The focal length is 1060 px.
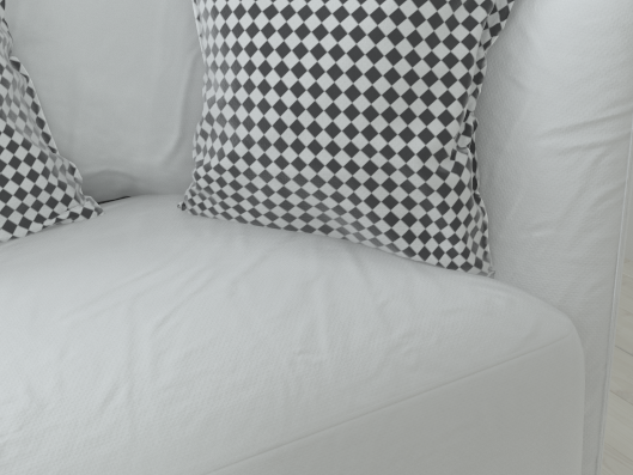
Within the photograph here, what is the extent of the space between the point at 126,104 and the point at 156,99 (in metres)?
0.04

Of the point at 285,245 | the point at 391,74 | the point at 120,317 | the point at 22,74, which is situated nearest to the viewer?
the point at 120,317

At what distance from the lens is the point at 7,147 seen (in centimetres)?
130

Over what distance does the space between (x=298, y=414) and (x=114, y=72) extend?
0.58 m

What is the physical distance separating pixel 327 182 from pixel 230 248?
139mm

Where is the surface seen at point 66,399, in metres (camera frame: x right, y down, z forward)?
(-0.24, 0.15, 1.01)

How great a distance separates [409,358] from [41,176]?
0.53m

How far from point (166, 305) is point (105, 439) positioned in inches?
7.4

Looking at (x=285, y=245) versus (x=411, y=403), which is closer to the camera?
(x=411, y=403)

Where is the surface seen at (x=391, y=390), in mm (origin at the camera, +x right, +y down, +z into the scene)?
(79, 160, 1099)

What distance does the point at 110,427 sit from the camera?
1001mm

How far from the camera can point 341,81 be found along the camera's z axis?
120 cm

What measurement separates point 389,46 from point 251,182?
0.24 meters

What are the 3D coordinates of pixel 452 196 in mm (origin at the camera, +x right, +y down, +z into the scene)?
(156, -46, 1213)

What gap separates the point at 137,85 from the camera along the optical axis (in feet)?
4.64

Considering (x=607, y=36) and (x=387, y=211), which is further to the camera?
(x=387, y=211)

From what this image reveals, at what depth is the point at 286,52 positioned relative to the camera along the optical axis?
1211 mm

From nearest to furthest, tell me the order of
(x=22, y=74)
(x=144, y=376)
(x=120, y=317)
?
(x=144, y=376) → (x=120, y=317) → (x=22, y=74)

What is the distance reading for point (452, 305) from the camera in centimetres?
117

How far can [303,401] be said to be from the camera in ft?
3.49

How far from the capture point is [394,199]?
1232 millimetres

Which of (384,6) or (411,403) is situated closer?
(411,403)

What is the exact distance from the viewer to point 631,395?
1.73 metres
